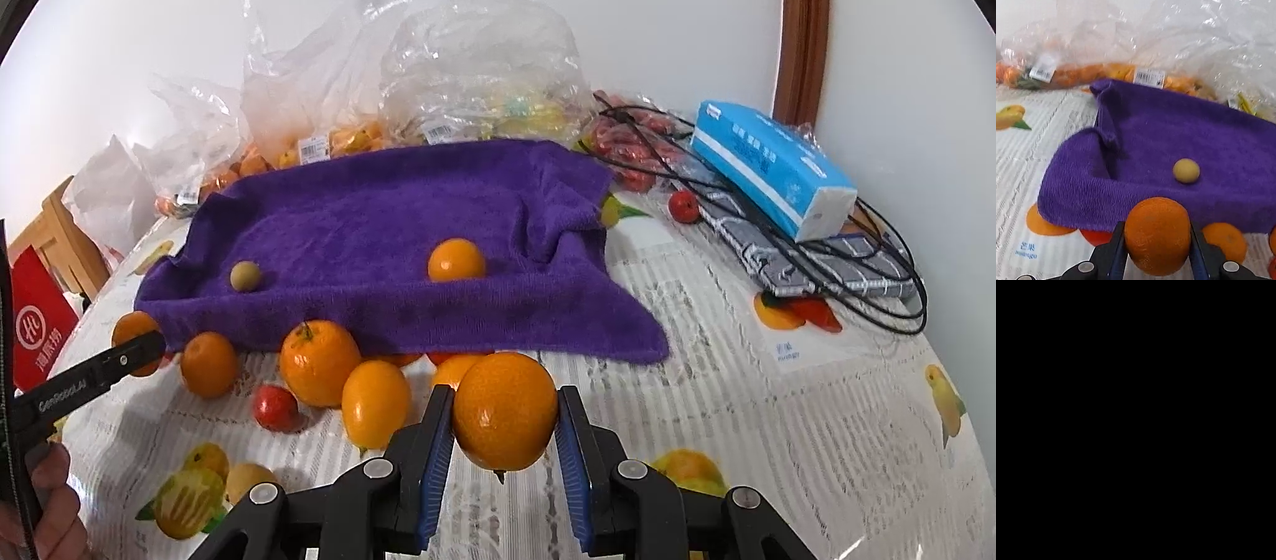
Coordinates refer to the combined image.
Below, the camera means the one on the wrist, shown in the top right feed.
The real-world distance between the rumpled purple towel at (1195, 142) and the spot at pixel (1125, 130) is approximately 92 mm.
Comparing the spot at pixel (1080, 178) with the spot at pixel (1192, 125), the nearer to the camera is the spot at pixel (1080, 178).
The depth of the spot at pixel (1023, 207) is 145 mm.
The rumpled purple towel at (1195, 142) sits 267 mm from the camera.
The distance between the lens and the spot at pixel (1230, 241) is 120 mm.
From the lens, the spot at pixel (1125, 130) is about 254 mm away.
